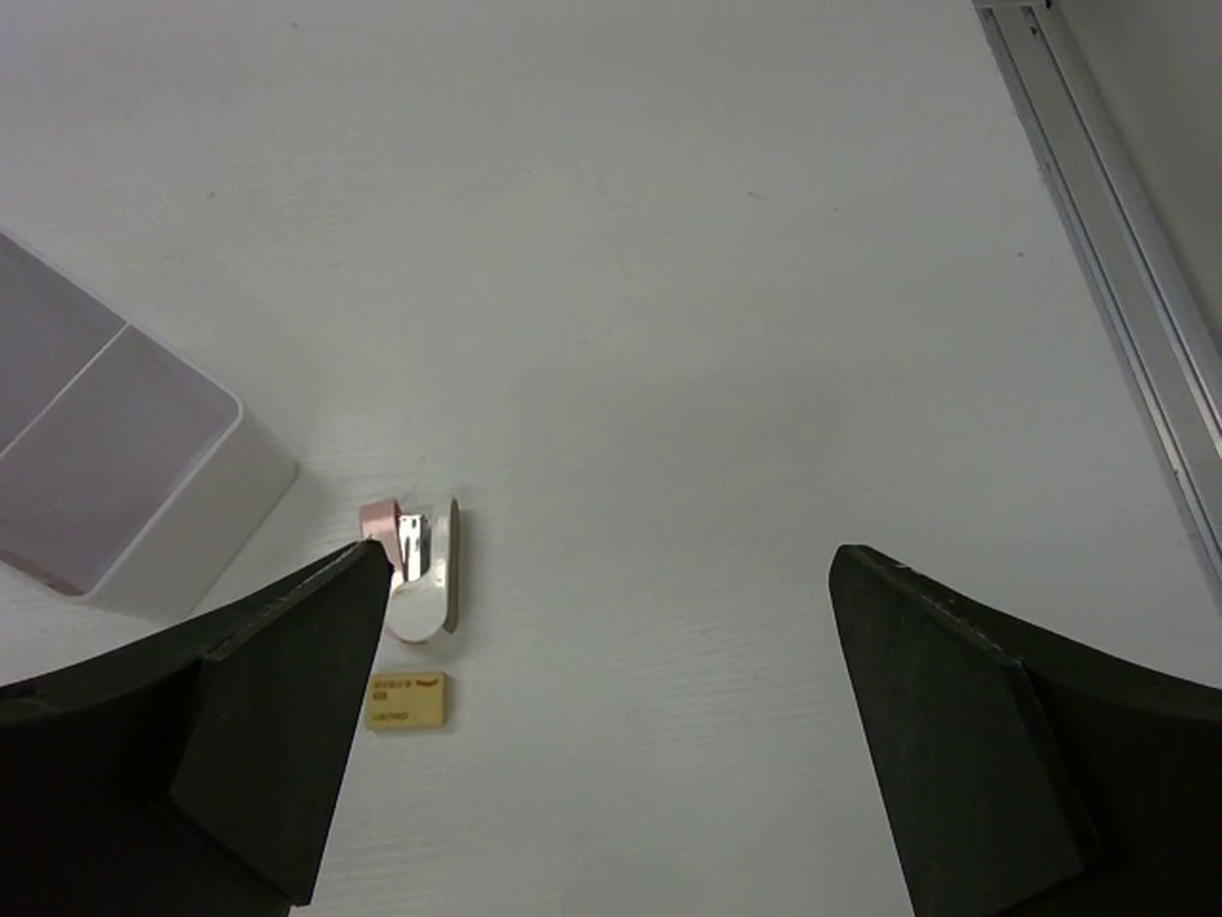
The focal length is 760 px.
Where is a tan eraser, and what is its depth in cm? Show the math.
Location: (405, 698)
Opposite edges: (406, 673), (406, 726)
Apparent span = 726 - 673 = 53 px
Real span ≈ 2.1 cm
Depth = focal length · real span / apparent span = 760 · 2.1 / 53 = 30.1 cm
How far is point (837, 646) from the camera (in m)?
0.337
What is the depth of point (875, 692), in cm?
12.4
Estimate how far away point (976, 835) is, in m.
0.090
